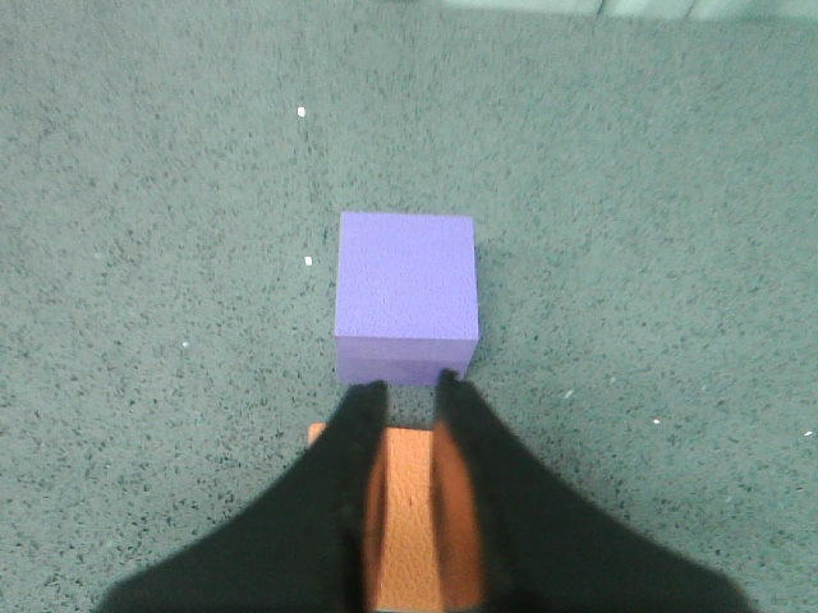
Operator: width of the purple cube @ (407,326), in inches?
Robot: I'd estimate 2.4 in.
